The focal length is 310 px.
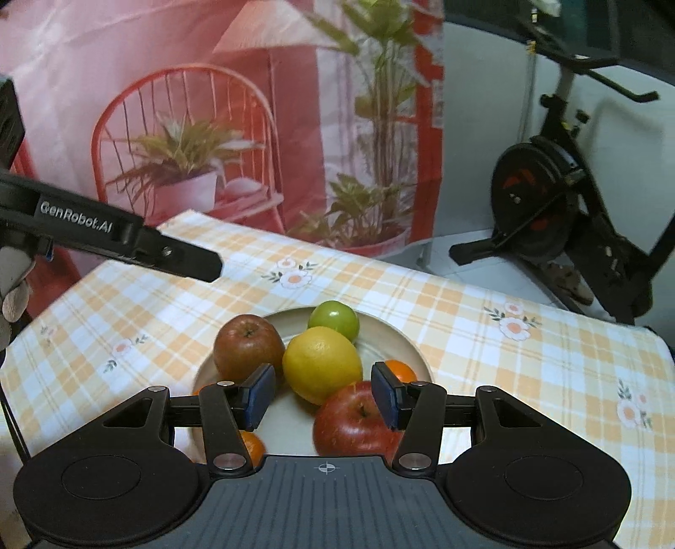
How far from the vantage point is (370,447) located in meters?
0.165

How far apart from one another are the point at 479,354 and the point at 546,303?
1.022 metres

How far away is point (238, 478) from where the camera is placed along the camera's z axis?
53mm

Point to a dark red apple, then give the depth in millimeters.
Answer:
(248, 348), 230 millimeters

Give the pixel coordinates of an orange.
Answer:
(400, 371)

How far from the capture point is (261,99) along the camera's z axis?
565 millimetres

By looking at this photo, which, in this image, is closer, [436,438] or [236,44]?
[436,438]

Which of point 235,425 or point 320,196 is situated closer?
point 235,425

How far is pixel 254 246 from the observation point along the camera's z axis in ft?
1.522

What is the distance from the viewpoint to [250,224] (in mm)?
724

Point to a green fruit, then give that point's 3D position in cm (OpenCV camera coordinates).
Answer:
(334, 319), at (1.0, 2.0, 26.4)

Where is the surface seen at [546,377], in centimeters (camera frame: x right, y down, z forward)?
(21.6, 8.0, 24.1)

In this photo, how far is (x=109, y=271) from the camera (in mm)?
449

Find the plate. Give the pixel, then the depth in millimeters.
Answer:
(392, 338), 274 millimeters

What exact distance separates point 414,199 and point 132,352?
2.721 ft

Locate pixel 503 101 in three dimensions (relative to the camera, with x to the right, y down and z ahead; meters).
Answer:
(0.793, -0.851, 1.021)

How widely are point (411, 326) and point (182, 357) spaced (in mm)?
240

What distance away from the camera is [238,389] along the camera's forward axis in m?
0.103

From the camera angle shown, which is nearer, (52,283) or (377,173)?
(52,283)

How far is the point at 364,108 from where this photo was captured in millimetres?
668

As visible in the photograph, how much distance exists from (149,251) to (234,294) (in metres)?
0.243

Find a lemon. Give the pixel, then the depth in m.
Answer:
[321, 364], 0.216 m
